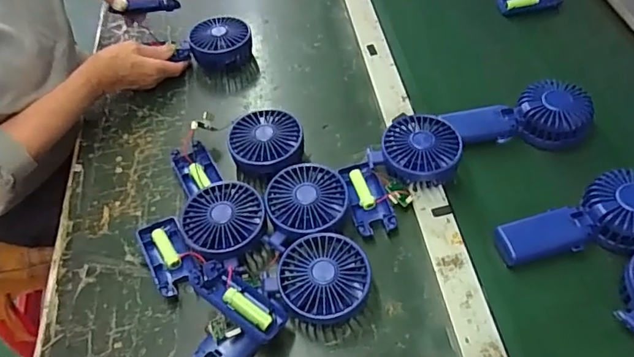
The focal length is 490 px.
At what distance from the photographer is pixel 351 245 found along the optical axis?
0.479 metres

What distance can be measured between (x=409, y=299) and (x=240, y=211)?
194 mm

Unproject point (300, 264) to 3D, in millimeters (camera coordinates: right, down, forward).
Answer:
(-16, 82, 473)

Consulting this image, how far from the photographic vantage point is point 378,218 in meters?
0.536

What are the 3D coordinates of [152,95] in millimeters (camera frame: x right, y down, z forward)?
(-228, -115, 679)

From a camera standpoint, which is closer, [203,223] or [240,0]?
[203,223]

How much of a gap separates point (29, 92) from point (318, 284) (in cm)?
44.0

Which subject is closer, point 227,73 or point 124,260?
point 124,260

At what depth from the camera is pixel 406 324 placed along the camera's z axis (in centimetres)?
47.0

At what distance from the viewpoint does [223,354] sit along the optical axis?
17.72 inches

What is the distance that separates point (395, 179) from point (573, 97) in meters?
0.242

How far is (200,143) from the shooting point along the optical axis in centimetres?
60.4

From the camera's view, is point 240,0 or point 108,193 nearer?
point 108,193

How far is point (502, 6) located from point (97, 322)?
696mm

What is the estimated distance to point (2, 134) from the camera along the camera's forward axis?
582 millimetres

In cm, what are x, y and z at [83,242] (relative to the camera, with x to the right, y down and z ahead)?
(-26.2, 7.2, 55.0)

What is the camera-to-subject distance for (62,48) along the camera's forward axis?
664 mm

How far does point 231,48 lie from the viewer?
66.9 cm

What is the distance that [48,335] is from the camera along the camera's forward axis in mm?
487

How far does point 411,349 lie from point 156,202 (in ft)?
1.079

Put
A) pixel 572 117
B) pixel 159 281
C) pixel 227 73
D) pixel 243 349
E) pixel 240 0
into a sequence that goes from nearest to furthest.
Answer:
pixel 243 349, pixel 159 281, pixel 572 117, pixel 227 73, pixel 240 0

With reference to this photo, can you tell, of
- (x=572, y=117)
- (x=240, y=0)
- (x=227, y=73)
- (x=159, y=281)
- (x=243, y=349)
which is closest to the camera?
(x=243, y=349)

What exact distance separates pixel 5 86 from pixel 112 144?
133mm
